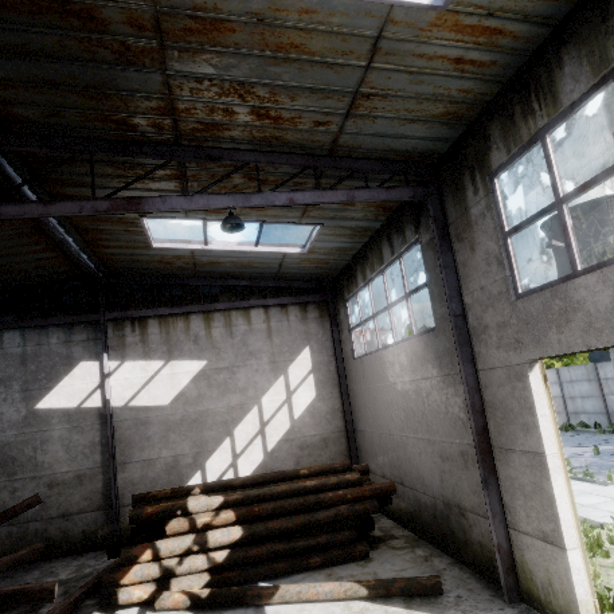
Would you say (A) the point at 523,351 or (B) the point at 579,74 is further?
(A) the point at 523,351

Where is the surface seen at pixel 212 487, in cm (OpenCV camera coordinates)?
(-233, 446, 1023)

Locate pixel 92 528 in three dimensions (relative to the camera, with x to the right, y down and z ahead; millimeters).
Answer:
(-6667, 6887, 12618)

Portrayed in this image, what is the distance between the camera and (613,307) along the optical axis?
5.16 m

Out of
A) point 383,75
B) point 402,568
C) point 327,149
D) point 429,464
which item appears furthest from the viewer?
point 429,464

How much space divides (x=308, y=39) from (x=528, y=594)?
29.0ft

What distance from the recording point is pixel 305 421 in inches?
581

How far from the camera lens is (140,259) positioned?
13.1 m

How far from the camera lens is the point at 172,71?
6.08 meters

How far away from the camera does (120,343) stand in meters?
14.1

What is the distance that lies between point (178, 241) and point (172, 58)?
22.2 feet

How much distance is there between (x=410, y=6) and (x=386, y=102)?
1.66m

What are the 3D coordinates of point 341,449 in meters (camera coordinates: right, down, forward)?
(1.20, 5.01, 14.77)

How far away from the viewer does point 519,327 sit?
6666 mm

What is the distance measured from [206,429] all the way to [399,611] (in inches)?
339

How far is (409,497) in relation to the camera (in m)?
10.9

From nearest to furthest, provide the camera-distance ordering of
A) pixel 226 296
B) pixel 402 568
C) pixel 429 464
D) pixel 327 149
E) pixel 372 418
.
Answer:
pixel 327 149 < pixel 402 568 < pixel 429 464 < pixel 372 418 < pixel 226 296

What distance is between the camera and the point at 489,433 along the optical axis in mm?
7521

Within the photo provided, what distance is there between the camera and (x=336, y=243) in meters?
12.5

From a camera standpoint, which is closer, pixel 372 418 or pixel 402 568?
pixel 402 568

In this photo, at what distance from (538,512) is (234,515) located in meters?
6.16

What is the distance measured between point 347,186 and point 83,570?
12.0 metres

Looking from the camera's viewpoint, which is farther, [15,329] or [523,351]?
[15,329]
